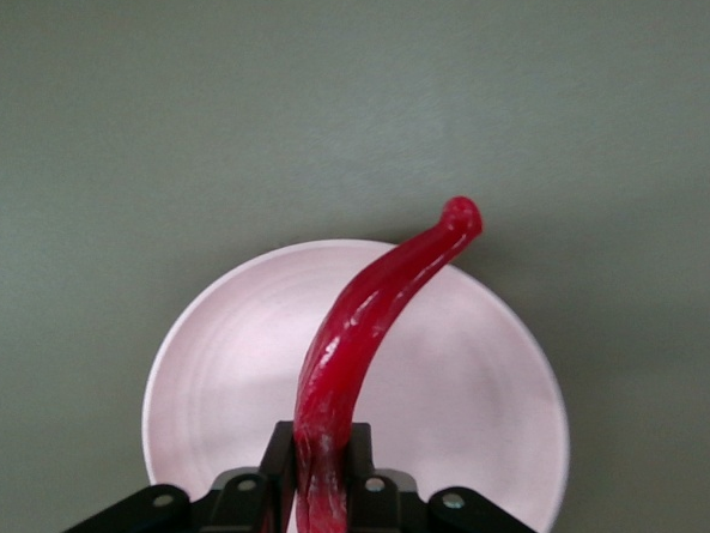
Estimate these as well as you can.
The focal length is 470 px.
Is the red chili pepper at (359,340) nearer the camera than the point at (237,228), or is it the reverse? the red chili pepper at (359,340)
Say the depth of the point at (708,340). about 213 mm
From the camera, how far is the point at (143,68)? about 220 mm
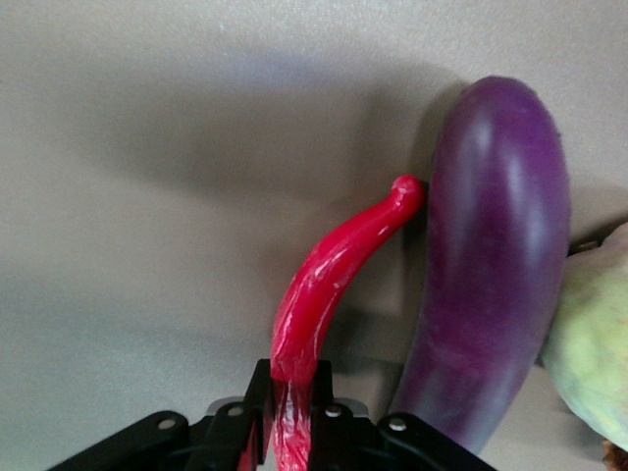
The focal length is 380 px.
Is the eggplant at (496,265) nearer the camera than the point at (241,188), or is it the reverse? the eggplant at (496,265)
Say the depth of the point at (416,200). about 125 mm
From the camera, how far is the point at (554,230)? about 97 mm
